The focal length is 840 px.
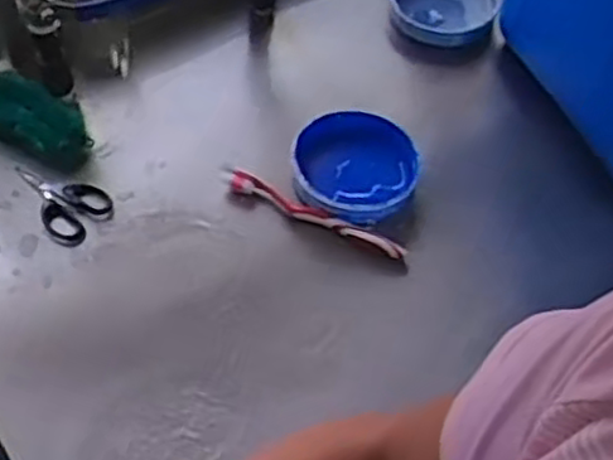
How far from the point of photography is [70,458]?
642 mm

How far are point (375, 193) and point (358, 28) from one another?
0.292m

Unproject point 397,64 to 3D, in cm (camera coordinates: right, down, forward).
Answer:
(10.9, -19.8, 101.6)

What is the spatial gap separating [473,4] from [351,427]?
2.022 ft

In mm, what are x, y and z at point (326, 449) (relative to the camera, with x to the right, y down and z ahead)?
(11, 130, 502)

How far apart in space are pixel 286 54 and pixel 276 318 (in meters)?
0.384

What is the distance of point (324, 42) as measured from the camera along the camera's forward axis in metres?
0.998

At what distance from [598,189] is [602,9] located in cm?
16.6

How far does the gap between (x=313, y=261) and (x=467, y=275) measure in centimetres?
13.9

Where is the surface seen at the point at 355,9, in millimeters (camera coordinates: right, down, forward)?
(59, -270, 1036)

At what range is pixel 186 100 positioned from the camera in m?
0.977

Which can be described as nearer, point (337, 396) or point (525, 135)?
point (337, 396)

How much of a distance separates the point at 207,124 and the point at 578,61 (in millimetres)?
418

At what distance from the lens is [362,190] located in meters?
0.819

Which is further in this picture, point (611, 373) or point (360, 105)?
point (360, 105)

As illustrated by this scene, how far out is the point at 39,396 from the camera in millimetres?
665

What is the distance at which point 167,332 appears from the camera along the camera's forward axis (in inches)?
28.05

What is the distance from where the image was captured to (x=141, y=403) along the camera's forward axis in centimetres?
67.6

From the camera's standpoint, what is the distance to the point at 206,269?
2.463 ft

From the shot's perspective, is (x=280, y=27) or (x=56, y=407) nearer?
(x=56, y=407)

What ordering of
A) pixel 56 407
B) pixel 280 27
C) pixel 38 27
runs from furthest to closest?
pixel 280 27 > pixel 38 27 > pixel 56 407

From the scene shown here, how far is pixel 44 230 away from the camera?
2.527 ft

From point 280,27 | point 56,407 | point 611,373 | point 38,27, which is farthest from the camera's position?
point 280,27
